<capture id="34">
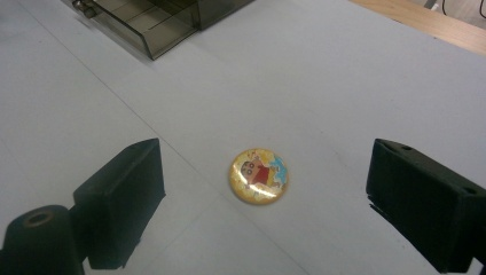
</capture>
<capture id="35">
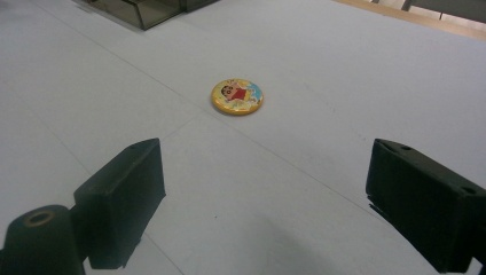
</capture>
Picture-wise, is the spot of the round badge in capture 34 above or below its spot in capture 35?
below
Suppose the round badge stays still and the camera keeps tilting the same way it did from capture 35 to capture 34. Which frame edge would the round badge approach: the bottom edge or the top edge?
the bottom edge
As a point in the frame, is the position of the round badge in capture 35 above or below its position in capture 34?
above
